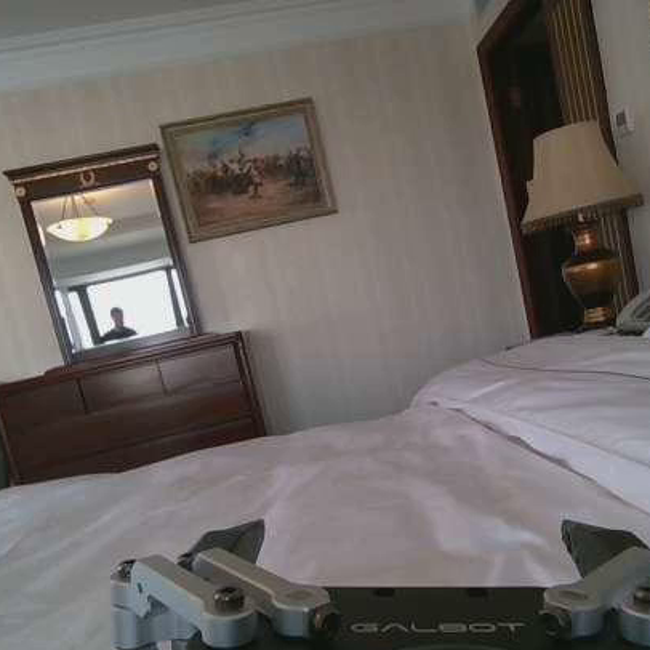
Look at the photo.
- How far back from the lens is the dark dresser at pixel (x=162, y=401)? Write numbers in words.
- Nine feet
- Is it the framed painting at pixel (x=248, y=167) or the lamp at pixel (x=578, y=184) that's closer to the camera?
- The lamp
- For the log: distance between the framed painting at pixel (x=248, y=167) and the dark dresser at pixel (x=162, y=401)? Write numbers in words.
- Four feet
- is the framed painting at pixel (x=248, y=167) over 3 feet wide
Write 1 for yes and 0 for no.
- 0
